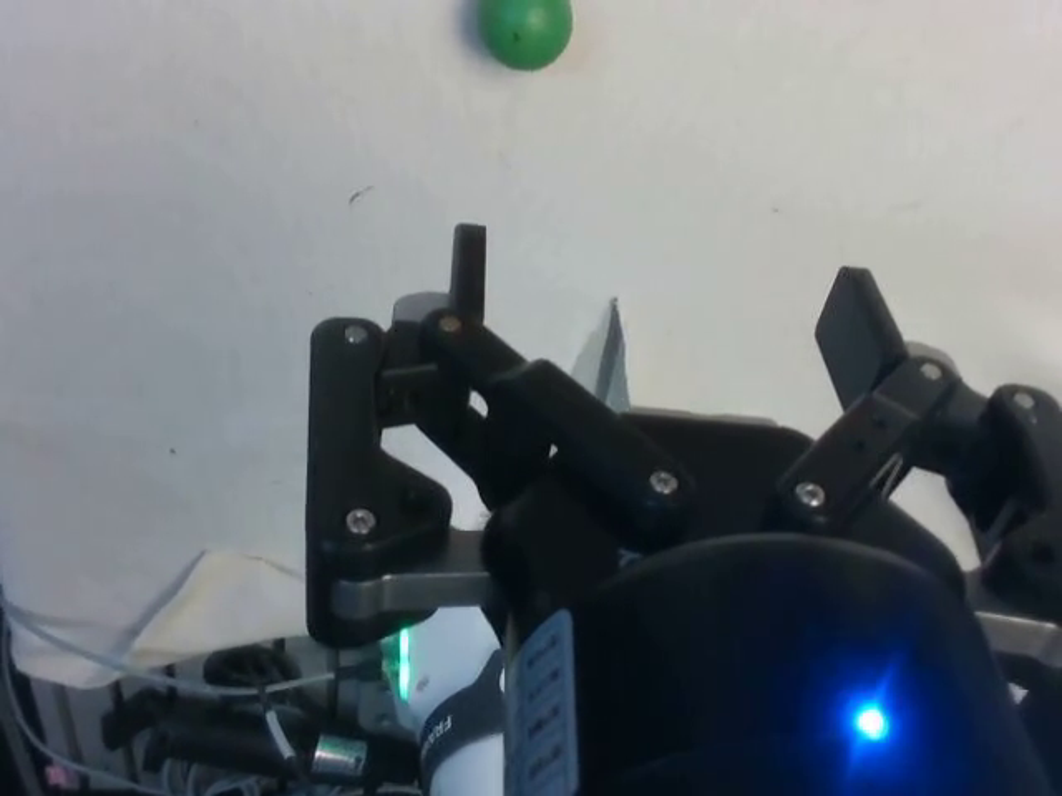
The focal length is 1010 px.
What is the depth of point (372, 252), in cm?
55.4
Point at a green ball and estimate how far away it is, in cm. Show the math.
Position in the image: (525, 29)
Edges: (477, 35), (571, 35)
Size in pixels = 571 − 477 = 94 px
Physical size ≈ 4.3 cm
Distance from the camera = focal length × physical size / size in pixels = 1010 × 4.3 / 94 = 46.2 cm
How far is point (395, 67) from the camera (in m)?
0.492
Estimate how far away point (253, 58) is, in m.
0.485
